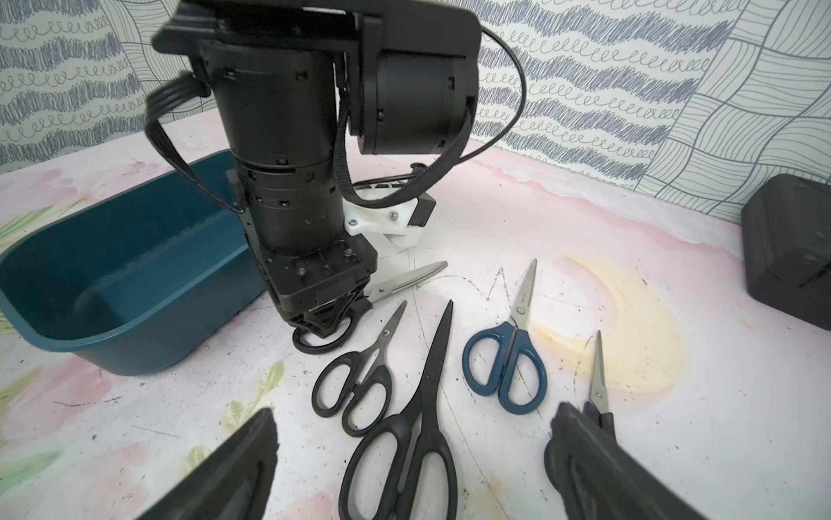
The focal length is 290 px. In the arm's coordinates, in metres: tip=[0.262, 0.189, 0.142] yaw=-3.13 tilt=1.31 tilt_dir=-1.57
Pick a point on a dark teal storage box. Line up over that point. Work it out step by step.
Dark teal storage box: pixel (122, 284)
Where the gripper would land: (402, 507)
Gap right in the image ≈ -0.287 m
Gap up in the image ≈ 0.160 m
Image right, in the arm's axes = (cos(yaw), sin(yaw)) = (cos(-3.13), sin(-3.13)) = (-1.000, -0.012)
Image up, in the arm's axes = (-sin(yaw), cos(yaw)) = (0.012, -1.000)
Move = gap right · image right + gap up · image up = -0.287 · (-1.000, -0.012) + 0.160 · (0.012, -1.000) = (0.289, -0.157) m
Target = tip + move = (0.262, 0.189) + (0.289, -0.157) = (0.551, 0.032) m
Length of the move = √(0.289² + (-0.157)²) = 0.329 m
Lined up before moving (within 0.02 m)? 0.329 ≥ 0.02, so no
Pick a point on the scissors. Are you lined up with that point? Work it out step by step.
Scissors: pixel (512, 333)
Where the gripper would land: (402, 507)
Gap right in the image ≈ 0.093 m
Gap up in the image ≈ 0.115 m
Image right, in the arm's axes = (cos(yaw), sin(yaw)) = (cos(-3.13), sin(-3.13)) = (-1.000, -0.012)
Image up, in the arm's axes = (-sin(yaw), cos(yaw)) = (0.012, -1.000)
Move = gap right · image right + gap up · image up = 0.093 · (-1.000, -0.012) + 0.115 · (0.012, -1.000) = (-0.092, -0.116) m
Target = tip + move = (0.262, 0.189) + (-0.092, -0.116) = (0.170, 0.073) m
Length of the move = √((-0.092)² + (-0.116)²) = 0.148 m
Lined up (within 0.02 m)? 0.148 ≥ 0.02, so no
